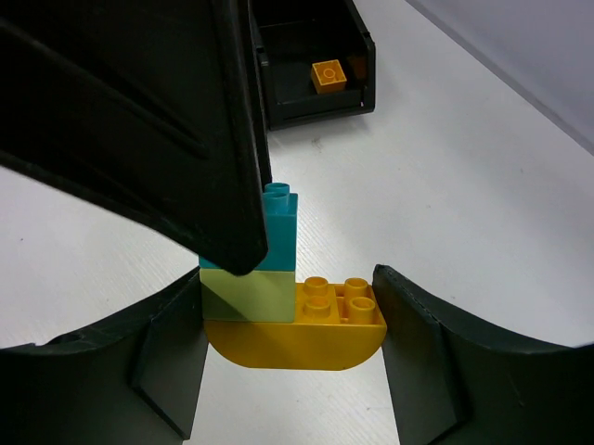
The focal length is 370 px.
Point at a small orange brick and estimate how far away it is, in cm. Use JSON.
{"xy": [329, 74], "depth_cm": 42.2}
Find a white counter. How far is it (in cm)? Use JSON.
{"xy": [445, 158], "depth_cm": 42.1}
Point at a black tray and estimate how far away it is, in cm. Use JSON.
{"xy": [316, 109], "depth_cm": 38.5}
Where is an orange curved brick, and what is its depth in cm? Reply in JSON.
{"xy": [278, 345], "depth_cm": 12.6}
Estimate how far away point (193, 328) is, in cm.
11.6
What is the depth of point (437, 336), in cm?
8.0
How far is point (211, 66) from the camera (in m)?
0.07
